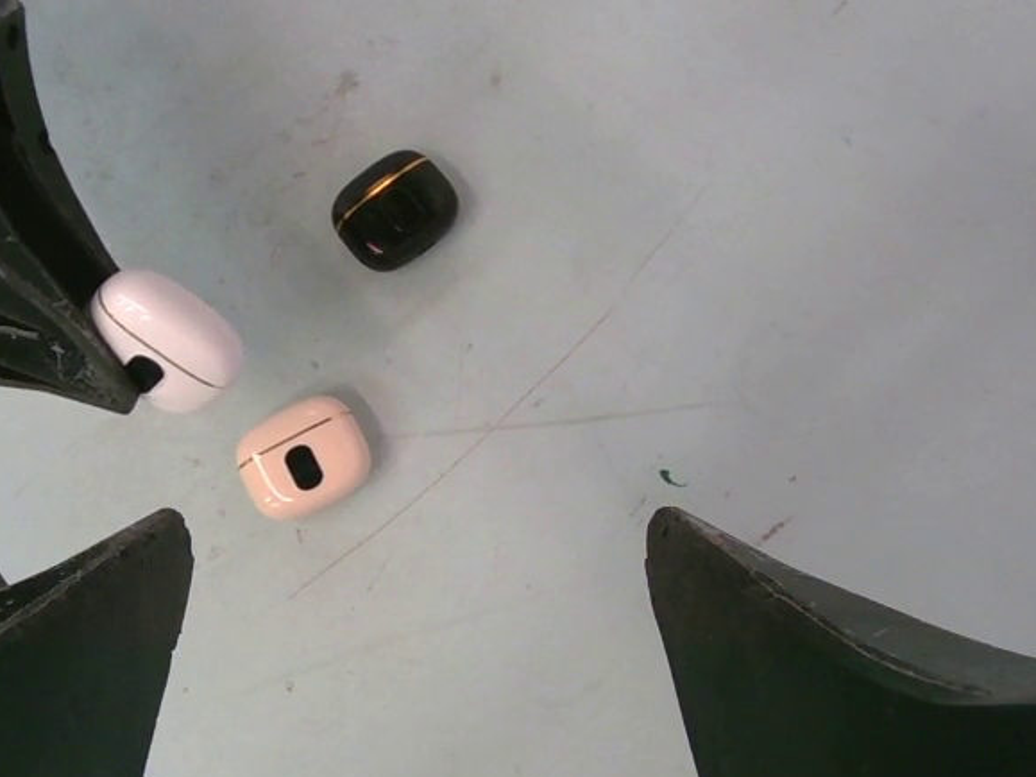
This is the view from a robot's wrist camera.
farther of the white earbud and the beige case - The beige case
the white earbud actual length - 5.0 cm
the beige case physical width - 5.3 cm
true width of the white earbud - 3.4 cm
